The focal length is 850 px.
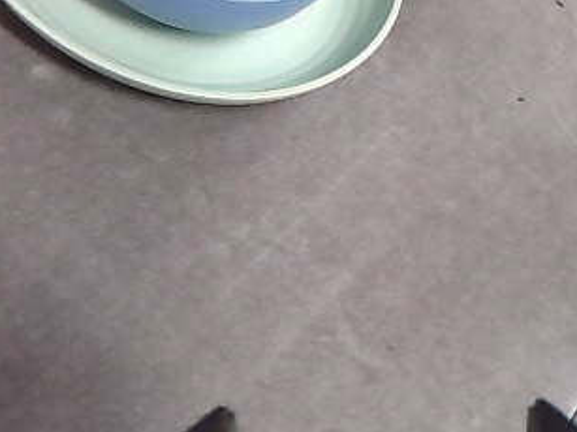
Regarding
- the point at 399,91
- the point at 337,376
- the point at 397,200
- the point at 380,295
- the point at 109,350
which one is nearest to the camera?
the point at 109,350

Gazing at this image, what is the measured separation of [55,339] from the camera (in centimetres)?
31.2

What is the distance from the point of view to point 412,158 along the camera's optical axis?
15.54 inches

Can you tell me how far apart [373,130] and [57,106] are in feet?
0.45

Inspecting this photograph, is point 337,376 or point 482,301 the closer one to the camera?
point 337,376

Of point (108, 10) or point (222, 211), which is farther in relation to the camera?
point (108, 10)

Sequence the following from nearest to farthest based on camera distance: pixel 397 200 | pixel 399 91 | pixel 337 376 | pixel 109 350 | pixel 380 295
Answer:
pixel 109 350, pixel 337 376, pixel 380 295, pixel 397 200, pixel 399 91

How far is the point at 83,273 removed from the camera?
0.33m

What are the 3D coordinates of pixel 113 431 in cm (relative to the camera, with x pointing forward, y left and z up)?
(30.4, 6.0, -7.4)

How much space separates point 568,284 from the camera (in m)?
0.39

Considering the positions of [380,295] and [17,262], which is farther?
[380,295]

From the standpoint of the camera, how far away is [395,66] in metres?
0.42

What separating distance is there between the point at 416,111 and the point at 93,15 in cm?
15.1

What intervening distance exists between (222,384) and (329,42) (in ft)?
0.56

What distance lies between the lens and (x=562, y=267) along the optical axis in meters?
0.39

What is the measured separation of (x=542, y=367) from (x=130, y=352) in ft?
0.57

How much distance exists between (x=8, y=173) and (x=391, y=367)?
6.51 inches

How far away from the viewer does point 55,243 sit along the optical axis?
1.074 feet

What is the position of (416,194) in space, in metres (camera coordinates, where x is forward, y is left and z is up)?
(0.386, -0.058, 0.010)

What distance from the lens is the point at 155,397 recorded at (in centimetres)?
31.3

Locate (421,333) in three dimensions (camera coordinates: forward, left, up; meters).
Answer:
(0.356, -0.056, -0.050)

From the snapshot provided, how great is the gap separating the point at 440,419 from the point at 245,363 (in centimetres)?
8.3

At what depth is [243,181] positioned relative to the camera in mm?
363
